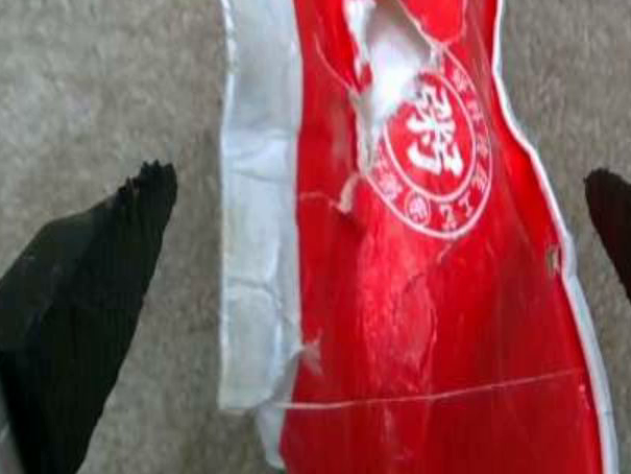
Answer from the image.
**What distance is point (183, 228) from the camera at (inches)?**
6.1 in

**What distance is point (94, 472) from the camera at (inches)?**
5.7 in

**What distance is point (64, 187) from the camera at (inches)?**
6.2 in

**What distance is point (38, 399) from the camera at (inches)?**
3.0 in

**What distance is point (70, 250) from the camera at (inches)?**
3.4 in

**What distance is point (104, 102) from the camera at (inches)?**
6.4 in

